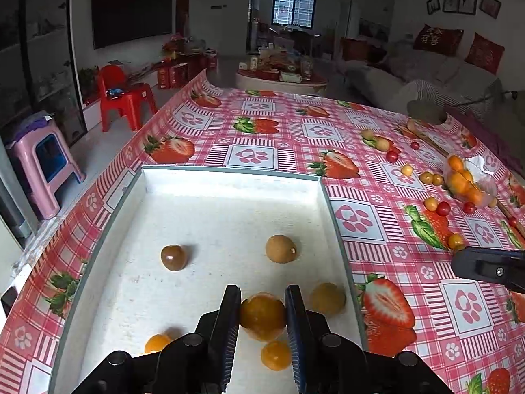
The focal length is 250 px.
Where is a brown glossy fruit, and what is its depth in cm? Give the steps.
Position in the image: (173, 257)
Opposite edges: (173, 245), (173, 271)
Size in pixels = 271 - 245 = 26 px
Actual size ≈ 2.2 cm
Depth = focal length * actual size / size in pixels = 250 * 2.2 / 26 = 21.2 cm
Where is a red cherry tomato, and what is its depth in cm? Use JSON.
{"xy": [444, 208], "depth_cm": 29.5}
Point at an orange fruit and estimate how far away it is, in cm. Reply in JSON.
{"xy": [261, 312], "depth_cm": 10.7}
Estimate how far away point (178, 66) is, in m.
2.482
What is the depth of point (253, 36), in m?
3.835
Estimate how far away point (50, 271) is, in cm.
15.3
